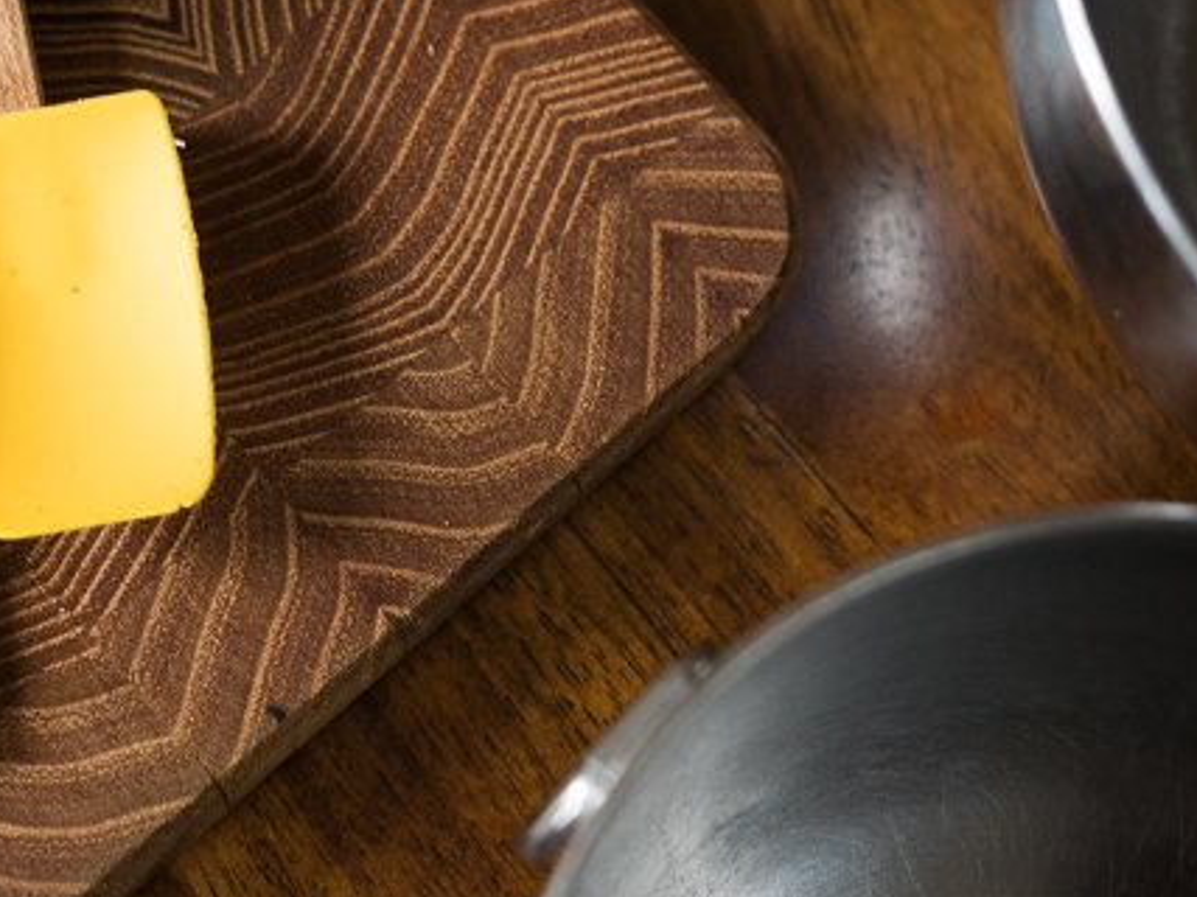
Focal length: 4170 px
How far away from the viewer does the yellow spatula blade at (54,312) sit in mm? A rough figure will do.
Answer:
510mm
